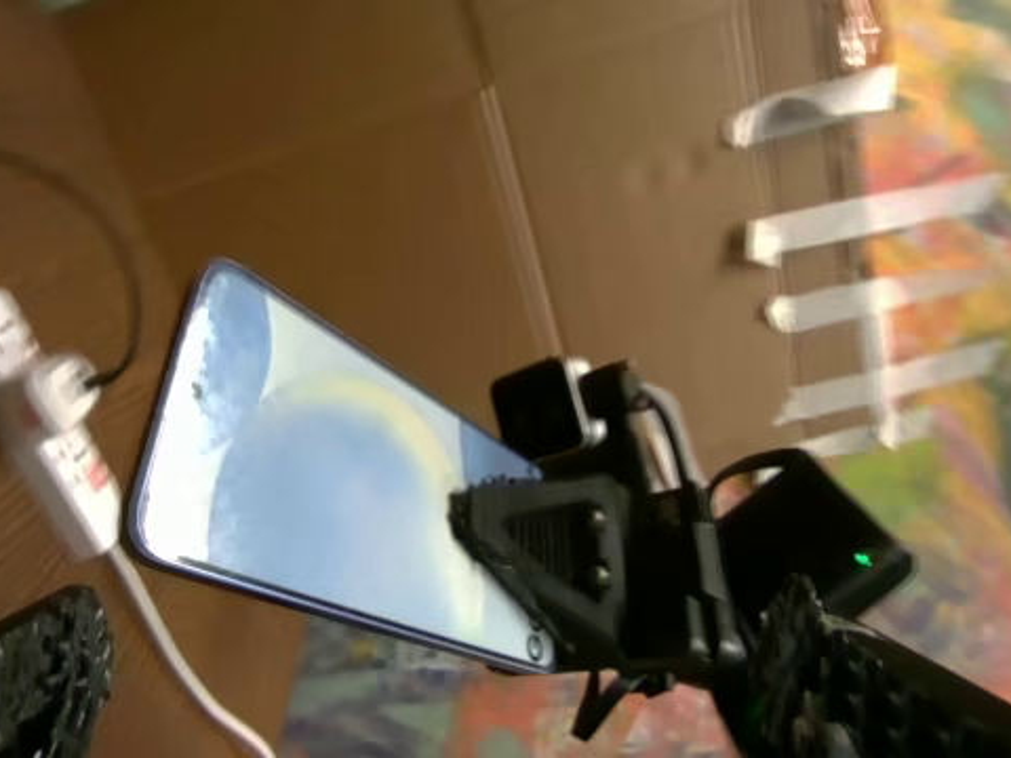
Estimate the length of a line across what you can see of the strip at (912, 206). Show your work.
True size ≈ 33.6 cm
Endpoints: (747, 248), (1004, 183)
Size in the image = √((1004 - 747)² + (248 - 183)²) = 265 px
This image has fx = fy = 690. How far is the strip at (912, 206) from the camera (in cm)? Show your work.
Distance from the camera = focal length × true size / size in the image = 690 × 33.6 / 265 = 87.5 cm
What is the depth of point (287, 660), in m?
0.843
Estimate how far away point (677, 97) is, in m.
0.805
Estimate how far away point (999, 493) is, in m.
1.014
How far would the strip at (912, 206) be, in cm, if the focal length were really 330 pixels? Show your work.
Distance from the camera = focal length × true size / size in the image = 330 × 33.6 / 265 = 41.8 cm
